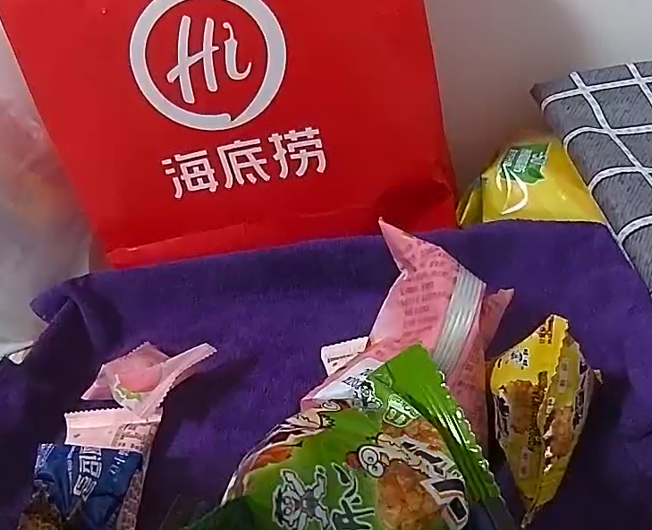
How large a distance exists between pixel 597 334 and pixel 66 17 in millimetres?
313

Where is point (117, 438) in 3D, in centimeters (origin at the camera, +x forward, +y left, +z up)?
(23.8, 9.9, -7.8)

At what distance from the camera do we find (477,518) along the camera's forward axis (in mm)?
101

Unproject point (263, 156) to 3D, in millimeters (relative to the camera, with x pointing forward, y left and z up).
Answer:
(297, 34, 60)

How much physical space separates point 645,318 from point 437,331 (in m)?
0.107

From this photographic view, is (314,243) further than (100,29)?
Yes

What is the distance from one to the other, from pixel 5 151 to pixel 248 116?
180mm

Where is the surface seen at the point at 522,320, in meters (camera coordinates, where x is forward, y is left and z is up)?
(0.263, -0.098, -0.026)

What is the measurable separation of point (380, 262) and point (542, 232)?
9.1 centimetres

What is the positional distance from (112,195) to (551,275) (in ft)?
0.845

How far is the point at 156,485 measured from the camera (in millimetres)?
227

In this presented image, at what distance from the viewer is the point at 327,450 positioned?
0.107 meters

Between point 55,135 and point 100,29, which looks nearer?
point 100,29

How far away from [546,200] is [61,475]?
0.284 meters

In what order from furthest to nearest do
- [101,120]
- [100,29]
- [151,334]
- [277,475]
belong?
[151,334], [101,120], [100,29], [277,475]

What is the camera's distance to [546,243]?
0.916 feet

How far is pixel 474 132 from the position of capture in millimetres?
383

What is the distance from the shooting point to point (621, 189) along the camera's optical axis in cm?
26.2

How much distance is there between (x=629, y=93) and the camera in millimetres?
307

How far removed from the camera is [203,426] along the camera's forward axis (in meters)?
0.256

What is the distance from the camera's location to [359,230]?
31.4 cm

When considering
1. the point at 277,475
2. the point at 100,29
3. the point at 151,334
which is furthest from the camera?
the point at 151,334

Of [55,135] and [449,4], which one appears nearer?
[55,135]
